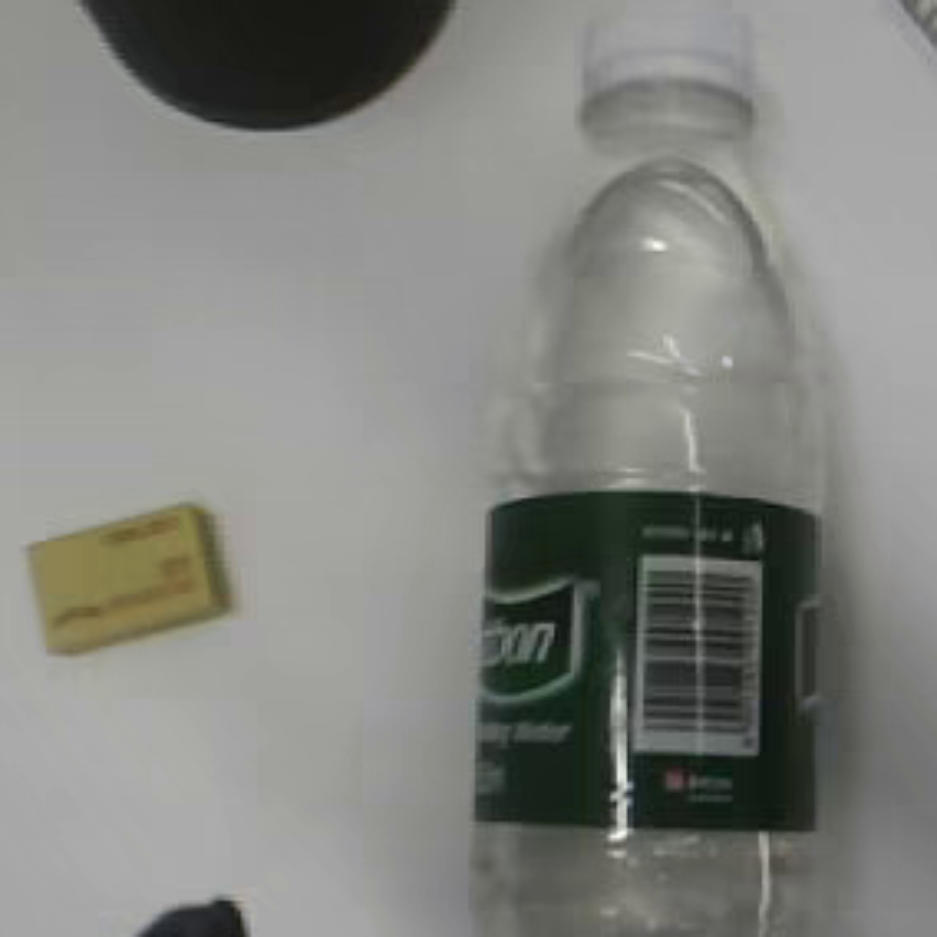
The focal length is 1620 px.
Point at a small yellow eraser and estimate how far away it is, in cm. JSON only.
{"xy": [130, 579], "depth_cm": 30.6}
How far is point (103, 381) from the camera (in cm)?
32.4
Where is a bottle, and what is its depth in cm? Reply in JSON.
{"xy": [645, 842], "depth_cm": 25.2}
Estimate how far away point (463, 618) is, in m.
0.31
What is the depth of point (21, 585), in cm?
31.8
